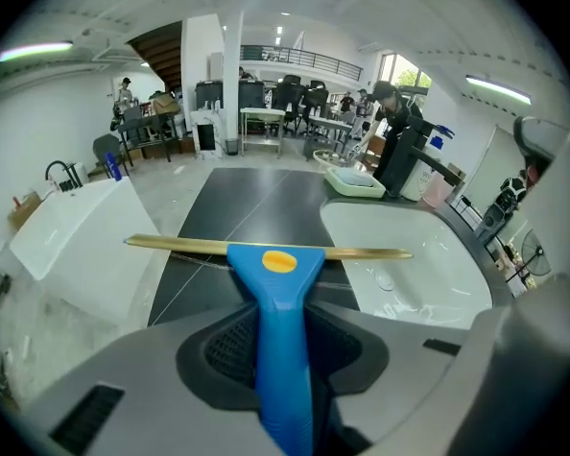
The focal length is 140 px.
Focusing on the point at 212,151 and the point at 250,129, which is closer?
the point at 212,151

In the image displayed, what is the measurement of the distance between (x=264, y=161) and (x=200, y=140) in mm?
1300

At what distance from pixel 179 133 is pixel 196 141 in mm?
944

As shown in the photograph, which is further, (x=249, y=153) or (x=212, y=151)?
(x=249, y=153)

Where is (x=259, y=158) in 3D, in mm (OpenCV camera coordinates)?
(-494, -1374, 2722)

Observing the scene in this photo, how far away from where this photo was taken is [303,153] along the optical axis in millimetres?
3197

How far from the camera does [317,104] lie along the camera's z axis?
2478mm

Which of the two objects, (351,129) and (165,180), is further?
(351,129)

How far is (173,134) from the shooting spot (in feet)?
8.099

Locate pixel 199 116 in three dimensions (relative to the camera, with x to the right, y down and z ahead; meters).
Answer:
(-1.455, -1.940, 1.938)

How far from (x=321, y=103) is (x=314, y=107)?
20.3 cm

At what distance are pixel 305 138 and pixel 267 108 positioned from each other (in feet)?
3.502

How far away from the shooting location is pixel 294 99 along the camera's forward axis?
8.071 feet

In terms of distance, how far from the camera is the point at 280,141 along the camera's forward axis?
104.33 inches

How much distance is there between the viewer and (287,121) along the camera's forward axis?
283.8 centimetres

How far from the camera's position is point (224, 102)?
86.65 inches

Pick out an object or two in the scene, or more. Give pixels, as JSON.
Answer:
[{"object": "blue handle", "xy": [282, 352]}, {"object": "blade", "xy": [185, 243]}]

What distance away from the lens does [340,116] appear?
3.287 metres
